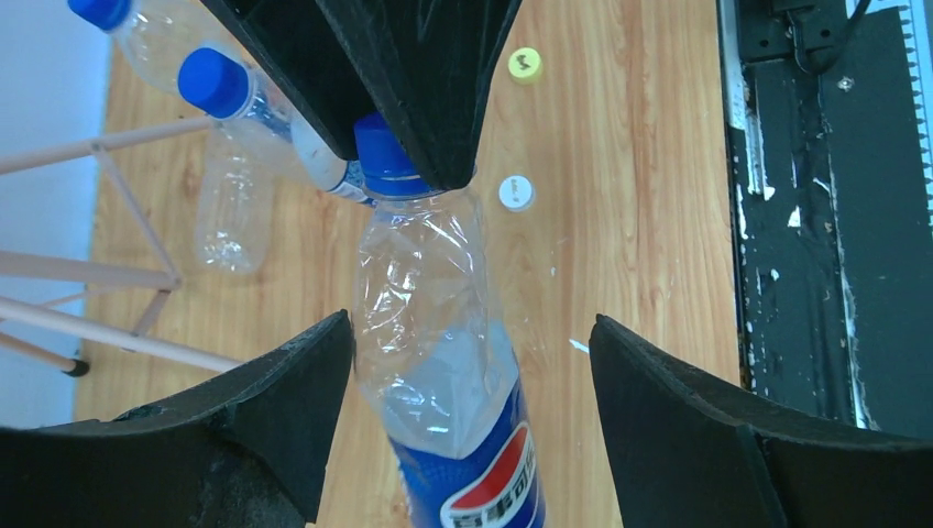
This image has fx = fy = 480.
Question: Which is it in the photo: is the blue cap seen at 211,74 up or down from the white cap seen at 516,189?
Answer: up

Question: right or left: where does the blue cap seen at 211,74 have to go to get to the yellow cap seen at 526,66?
Answer: right

Question: To bring the white cap seen at 516,189 into line with the stationary gripper, toward which side of the picture should it be moved?
Answer: left

Question: Which is it in the photo: is the white cap seen at 516,189 up or down from the yellow cap seen at 526,66?
Answer: down

